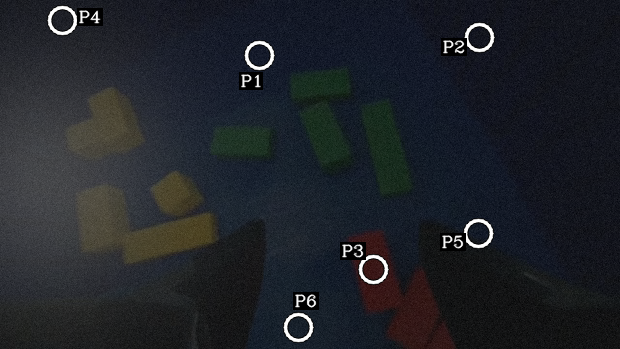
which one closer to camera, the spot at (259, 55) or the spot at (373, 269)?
The spot at (373, 269).
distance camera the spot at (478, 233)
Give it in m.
0.279 meters.
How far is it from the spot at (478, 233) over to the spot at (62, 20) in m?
0.442 meters.
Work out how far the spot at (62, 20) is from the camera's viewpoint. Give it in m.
0.305 meters.
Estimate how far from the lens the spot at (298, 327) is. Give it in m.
0.279 meters.
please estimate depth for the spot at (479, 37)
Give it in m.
0.252 meters.
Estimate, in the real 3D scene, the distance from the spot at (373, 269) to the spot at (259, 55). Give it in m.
0.260 meters.
